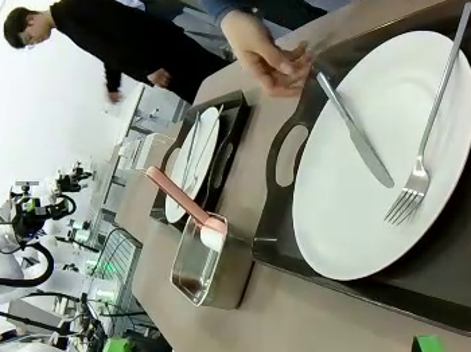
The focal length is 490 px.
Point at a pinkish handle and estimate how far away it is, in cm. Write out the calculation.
Pixel: (154, 172)
Opposite edges: (148, 168), (206, 221)
Span in the image = √((206 - 148)² + (221 - 168)²) = 79 px
Physical span ≈ 10.9 cm
Depth = focal length × physical span / span in the image = 490 × 10.9 / 79 = 67.6 cm
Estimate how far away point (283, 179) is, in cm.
66.1
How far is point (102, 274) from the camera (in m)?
2.607
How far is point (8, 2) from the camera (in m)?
3.924
